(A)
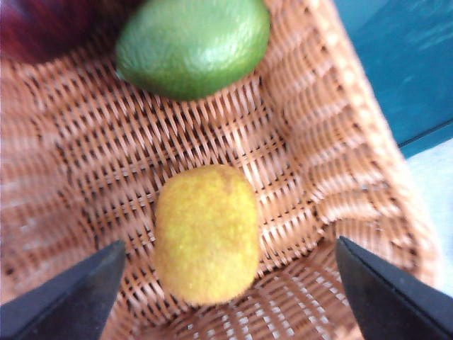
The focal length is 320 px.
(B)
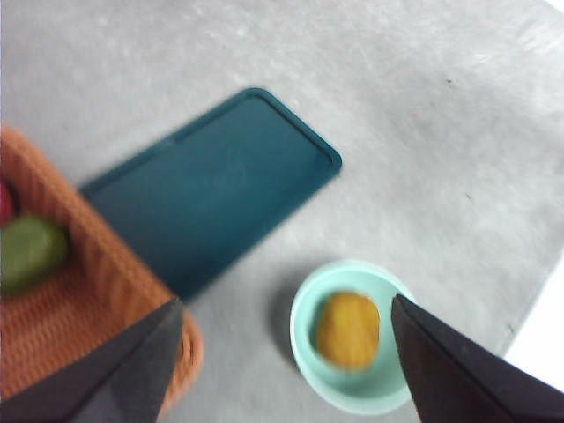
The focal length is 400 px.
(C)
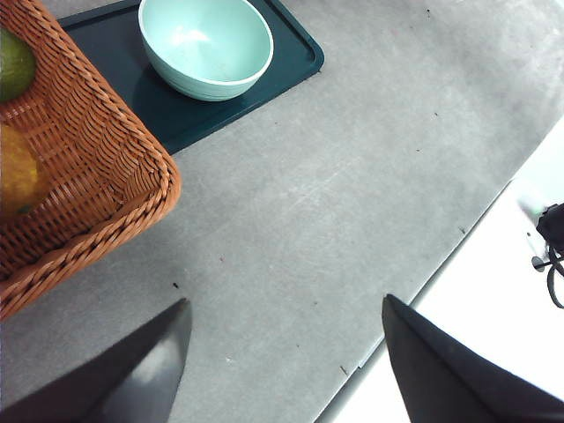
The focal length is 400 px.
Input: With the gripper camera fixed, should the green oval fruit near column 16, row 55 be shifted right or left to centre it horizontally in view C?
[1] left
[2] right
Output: 2
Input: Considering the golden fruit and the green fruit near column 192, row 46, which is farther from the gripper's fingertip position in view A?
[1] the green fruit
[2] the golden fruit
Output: 1
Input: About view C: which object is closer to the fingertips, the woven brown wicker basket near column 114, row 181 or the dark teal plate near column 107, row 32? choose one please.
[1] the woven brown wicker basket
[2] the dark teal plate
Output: 1
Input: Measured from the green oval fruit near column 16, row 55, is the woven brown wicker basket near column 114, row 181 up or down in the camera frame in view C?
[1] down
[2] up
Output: 1
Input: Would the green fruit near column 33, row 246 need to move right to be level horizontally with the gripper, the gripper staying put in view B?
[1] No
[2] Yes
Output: 2
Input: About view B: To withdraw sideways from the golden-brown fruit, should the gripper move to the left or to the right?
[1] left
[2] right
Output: 1
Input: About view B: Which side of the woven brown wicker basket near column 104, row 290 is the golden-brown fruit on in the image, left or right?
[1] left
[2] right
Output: 2
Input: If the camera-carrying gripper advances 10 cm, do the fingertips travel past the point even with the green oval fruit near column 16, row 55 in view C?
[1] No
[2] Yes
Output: 1
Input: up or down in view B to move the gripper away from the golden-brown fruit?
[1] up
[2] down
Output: 1
